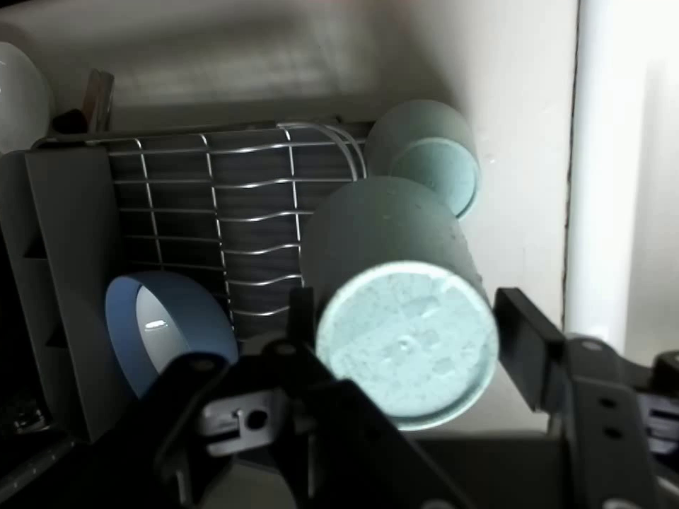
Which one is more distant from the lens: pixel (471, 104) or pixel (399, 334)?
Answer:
pixel (471, 104)
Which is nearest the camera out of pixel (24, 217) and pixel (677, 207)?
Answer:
pixel (24, 217)
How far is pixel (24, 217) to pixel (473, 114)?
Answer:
0.424m
